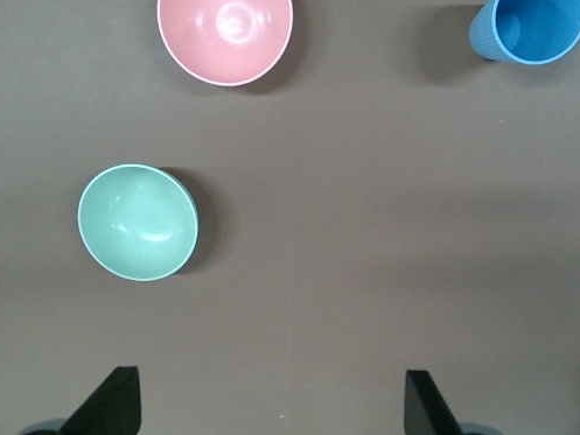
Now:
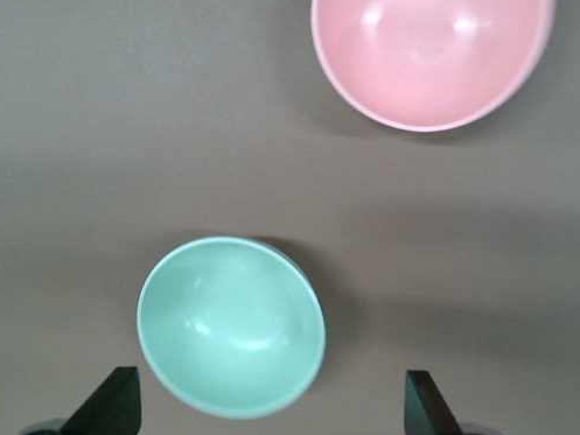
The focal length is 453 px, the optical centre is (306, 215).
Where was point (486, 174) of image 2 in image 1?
[290, 111]
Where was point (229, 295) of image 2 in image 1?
[140, 207]
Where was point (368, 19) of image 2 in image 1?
[198, 21]
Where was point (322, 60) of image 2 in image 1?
[168, 48]
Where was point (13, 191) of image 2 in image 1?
out of view
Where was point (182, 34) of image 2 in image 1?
[86, 38]
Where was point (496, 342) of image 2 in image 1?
[314, 218]
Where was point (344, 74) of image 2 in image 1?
[185, 55]
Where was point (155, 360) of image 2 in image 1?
[94, 251]
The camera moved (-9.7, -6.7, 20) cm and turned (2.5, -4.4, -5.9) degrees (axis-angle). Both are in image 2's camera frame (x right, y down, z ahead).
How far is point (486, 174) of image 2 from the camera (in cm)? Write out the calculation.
Same point in image 1: (290, 111)
Lens distortion: small
With the camera's turn undone = (290, 111) rotated by (-2.5, 4.4, 5.9) degrees = (334, 132)
Shift in x = 334 - 486 = -152 px
Pixels from centre = 334 - 306 = 28 px
Depth = (focal length × move right - pixels from centre × move ahead) / shift = (453 × (-9.7) - 28 × 20) / (-152) = (-4394.1 - 560) / (-152) = -4954.1 / (-152) = 32.6 cm
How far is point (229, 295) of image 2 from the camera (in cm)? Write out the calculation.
Same point in image 1: (140, 207)
Lens distortion: small
With the camera's turn undone = (140, 207) rotated by (-2.5, 4.4, 5.9) degrees = (179, 212)
Shift in y = 212 - 295 = -83 px
Pixels from centre = 212 - 215 = -3 px
Depth = (focal length × move down - pixels from centre × move ahead) / shift = (453 × (-6.7) - (-3) × 20) / (-83) = (-3035.1 - (-60)) / (-83) = -2975.1 / (-83) = 35.8 cm
